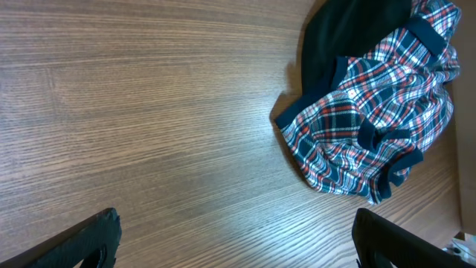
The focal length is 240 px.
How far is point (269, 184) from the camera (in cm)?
34.3
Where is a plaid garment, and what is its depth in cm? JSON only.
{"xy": [359, 127], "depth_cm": 33.3}
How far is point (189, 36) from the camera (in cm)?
28.2
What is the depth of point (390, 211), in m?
0.510
